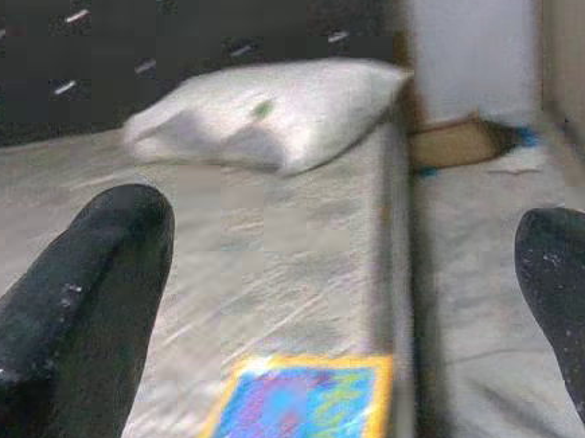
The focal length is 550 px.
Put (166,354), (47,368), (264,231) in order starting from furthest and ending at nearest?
(264,231)
(166,354)
(47,368)

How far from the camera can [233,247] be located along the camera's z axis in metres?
0.909

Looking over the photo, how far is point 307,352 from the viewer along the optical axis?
2.212ft

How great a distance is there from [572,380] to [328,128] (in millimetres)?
1011

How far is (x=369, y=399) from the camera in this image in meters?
0.577

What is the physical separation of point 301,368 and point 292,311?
0.115 meters

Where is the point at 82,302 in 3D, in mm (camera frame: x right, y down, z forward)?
(-25, 10, 67)

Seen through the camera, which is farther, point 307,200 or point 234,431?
point 307,200

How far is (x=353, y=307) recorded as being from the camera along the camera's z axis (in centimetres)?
72.4

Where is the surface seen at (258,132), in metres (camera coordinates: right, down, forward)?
(-0.070, -0.176, 1.090)

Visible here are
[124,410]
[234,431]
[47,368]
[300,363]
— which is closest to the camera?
[47,368]

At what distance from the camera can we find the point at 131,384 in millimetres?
86

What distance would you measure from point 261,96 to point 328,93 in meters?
0.140

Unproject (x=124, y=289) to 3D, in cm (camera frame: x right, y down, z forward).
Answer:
(-2.4, 1.0, 7.9)

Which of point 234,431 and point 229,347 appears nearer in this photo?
point 234,431

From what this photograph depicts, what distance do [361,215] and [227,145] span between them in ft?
1.244

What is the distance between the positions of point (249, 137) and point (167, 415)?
61.0cm

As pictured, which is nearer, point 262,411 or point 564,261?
point 564,261

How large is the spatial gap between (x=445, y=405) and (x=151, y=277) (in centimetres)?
102.5

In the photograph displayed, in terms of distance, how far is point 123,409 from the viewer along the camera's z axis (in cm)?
8.3

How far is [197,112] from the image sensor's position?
3.879 ft

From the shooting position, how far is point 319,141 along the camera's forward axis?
3.492 ft

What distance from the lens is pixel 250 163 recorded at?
1.145 m
